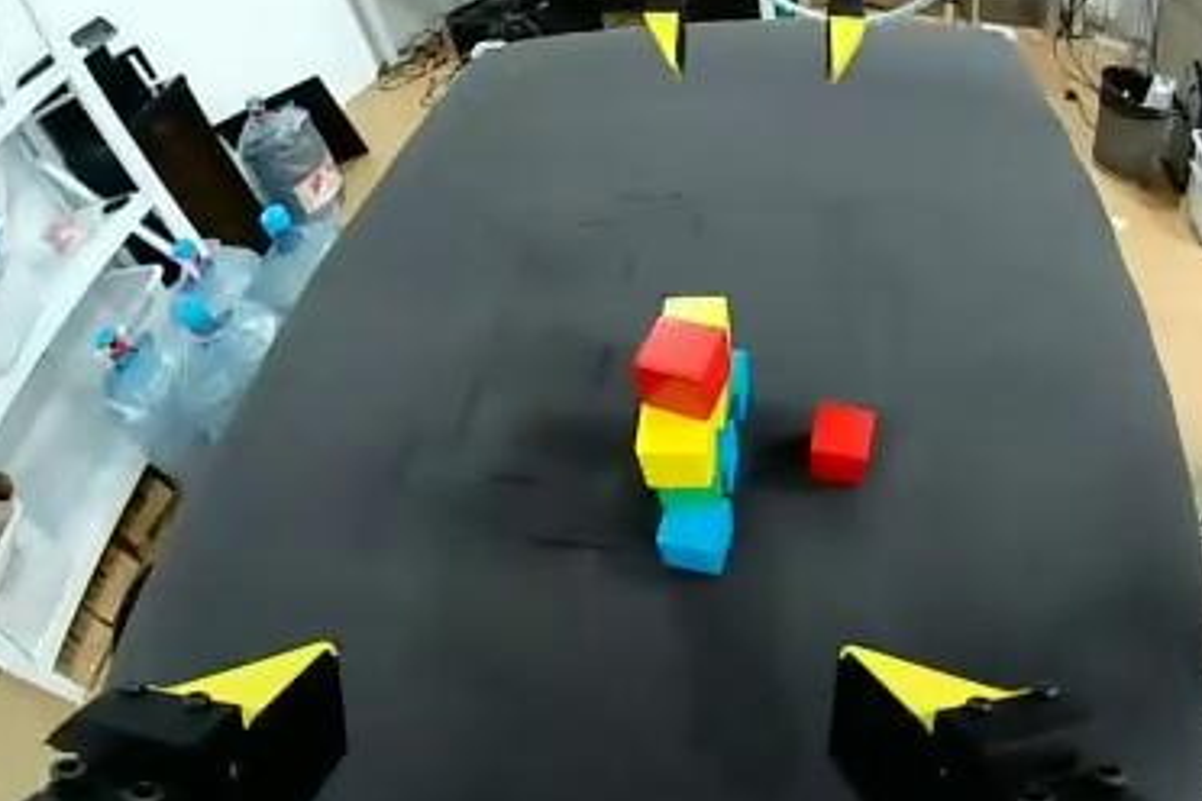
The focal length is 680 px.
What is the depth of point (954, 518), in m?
0.320
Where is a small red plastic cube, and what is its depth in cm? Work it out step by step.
Pixel: (844, 434)
Endpoints: (836, 483), (846, 406)
Size in pixels = sqrt((846 - 836)^2 + (483 - 406)^2) = 78 px
Physical size: about 4.1 cm
Distance from the camera = focal length * physical size / size in pixels = 680 * 4.1 / 78 = 35.7 cm
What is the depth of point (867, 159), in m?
0.511
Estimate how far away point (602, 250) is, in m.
0.509
